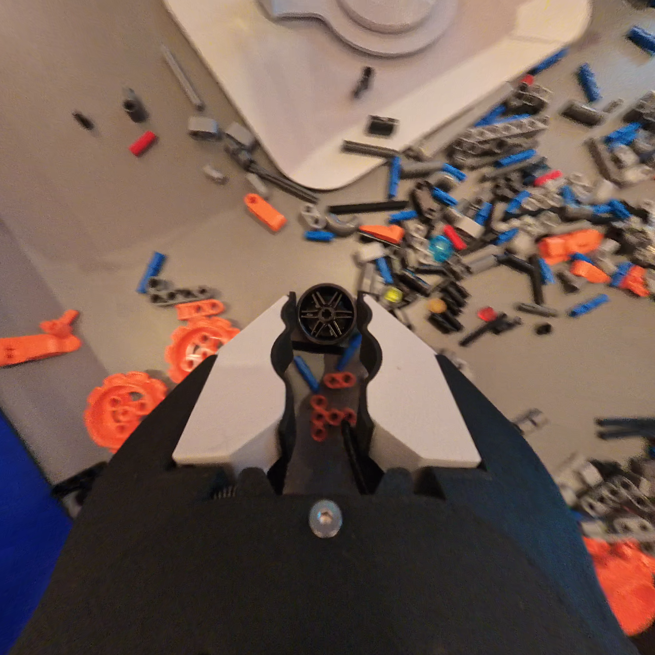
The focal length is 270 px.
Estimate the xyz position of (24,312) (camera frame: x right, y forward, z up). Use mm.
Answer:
(-160, 145, 8)

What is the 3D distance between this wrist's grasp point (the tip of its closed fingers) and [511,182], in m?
0.131

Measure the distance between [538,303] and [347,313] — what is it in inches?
4.50

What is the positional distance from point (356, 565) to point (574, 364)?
0.184 meters

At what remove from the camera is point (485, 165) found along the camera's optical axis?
16.4 centimetres

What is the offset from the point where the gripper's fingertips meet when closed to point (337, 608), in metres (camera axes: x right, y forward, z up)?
(0.001, -0.112, -0.056)

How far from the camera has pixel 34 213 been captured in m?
0.149

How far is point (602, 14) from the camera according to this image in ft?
0.581

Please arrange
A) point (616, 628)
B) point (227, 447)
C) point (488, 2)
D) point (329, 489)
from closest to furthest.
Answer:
point (616, 628), point (227, 447), point (329, 489), point (488, 2)

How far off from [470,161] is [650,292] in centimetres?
13.0

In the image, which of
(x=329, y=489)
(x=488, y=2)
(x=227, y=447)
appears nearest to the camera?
(x=227, y=447)

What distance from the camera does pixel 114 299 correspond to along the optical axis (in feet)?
0.488

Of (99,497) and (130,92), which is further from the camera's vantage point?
(130,92)

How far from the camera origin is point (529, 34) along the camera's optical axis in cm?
17.0

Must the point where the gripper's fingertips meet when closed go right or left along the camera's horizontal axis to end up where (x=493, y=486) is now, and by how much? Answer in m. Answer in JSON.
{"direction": "right", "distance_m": 0.035}

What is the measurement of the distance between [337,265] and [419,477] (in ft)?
0.389

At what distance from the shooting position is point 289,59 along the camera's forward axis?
16.0 centimetres

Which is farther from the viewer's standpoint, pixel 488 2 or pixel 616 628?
pixel 488 2

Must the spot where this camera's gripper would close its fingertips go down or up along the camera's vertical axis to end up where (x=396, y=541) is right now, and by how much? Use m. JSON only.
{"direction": "down", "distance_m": 0.051}

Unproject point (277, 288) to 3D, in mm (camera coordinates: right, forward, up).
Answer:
(-28, 154, 22)

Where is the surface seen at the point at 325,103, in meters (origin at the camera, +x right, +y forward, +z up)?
(-0.001, 0.160, 0.130)

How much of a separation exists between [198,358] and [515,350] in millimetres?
177

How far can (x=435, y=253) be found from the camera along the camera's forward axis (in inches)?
6.26

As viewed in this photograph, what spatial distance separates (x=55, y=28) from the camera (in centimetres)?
15.6

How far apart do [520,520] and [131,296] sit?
7.12 inches

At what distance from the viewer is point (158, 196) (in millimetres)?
154

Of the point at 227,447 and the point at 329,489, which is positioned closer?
the point at 227,447
